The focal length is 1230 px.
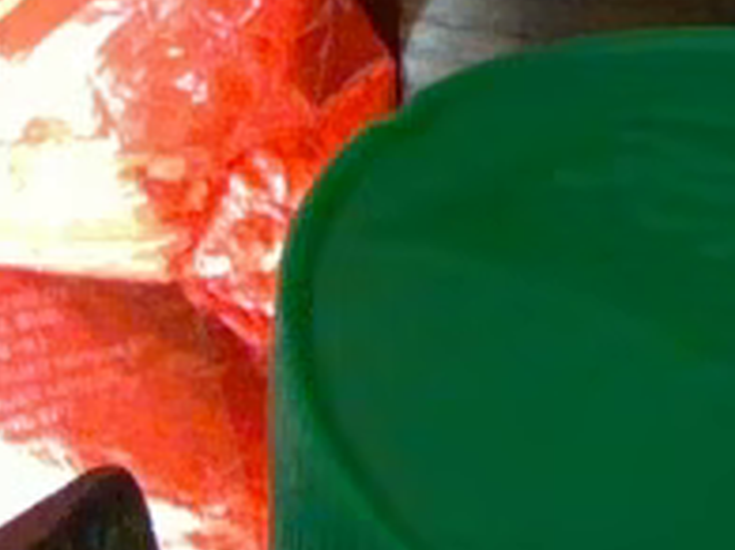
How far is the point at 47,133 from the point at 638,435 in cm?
5.2

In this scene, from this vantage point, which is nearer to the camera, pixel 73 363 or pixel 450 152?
pixel 450 152

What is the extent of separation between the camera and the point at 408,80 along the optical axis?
0.373ft

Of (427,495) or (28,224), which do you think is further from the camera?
(28,224)

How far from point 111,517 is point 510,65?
0.044 m

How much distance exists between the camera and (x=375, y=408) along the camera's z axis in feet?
0.215

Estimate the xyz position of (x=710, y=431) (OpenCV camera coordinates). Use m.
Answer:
(0.017, 0.008, 0.062)

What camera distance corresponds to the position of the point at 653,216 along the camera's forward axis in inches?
2.92

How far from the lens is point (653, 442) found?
0.202 feet

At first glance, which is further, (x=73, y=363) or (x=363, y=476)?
(x=73, y=363)

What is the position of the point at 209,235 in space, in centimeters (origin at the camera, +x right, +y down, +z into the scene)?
(-1.2, -0.3, 10.3)

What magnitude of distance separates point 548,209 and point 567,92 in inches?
0.48

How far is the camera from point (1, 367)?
0.111 metres

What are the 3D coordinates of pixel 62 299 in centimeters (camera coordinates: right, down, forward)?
(-2.3, 0.1, 10.8)

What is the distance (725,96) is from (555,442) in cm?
3.2

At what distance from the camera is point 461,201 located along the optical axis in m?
0.077

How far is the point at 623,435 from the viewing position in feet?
0.204

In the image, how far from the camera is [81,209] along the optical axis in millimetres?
99

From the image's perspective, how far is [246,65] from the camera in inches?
3.50

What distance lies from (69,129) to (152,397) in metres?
0.028

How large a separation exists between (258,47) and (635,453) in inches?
1.66
